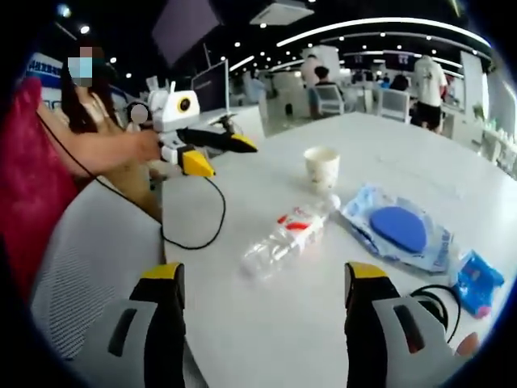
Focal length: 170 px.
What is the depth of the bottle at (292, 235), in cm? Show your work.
Physical size ≈ 5.2 cm
Opposite edges: (279, 218), (303, 250)
Size in pixels = sqrt((303 - 279)^2 + (250 - 218)^2) = 40 px
Distance = focal length * physical size / size in pixels = 170 * 5.2 / 40 = 22.1 cm
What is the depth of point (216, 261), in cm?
25.0
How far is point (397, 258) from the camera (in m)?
0.167
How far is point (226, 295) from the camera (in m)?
0.197
